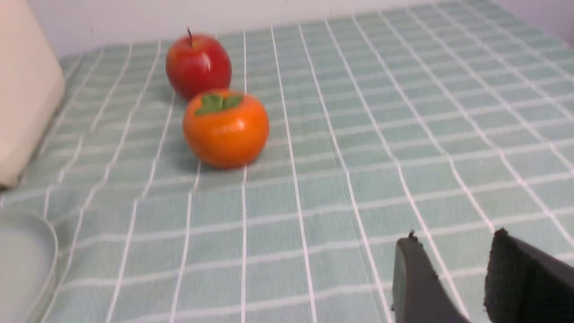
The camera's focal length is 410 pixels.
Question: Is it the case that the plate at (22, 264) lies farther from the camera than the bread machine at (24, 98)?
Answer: No.

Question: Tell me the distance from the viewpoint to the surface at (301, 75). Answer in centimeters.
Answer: 56.5 cm.

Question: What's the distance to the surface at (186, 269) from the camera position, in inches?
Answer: 12.3 in.

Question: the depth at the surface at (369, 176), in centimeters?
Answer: 37.6 cm.

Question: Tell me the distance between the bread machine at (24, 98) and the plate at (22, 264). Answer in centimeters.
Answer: 21.0 cm.

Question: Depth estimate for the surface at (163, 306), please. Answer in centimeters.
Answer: 28.7 cm.

